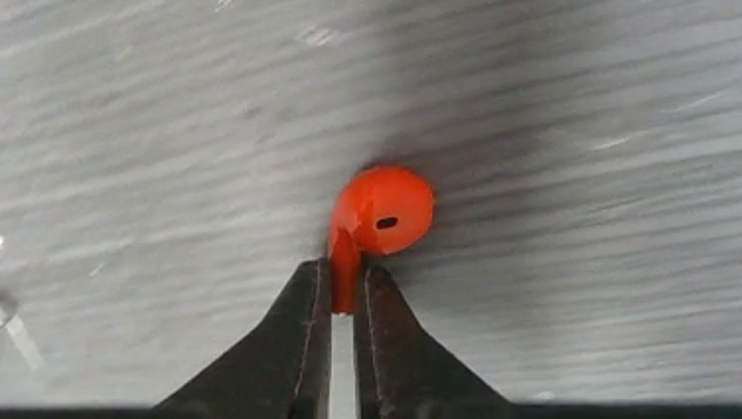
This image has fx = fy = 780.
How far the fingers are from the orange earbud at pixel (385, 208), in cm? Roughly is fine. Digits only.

2

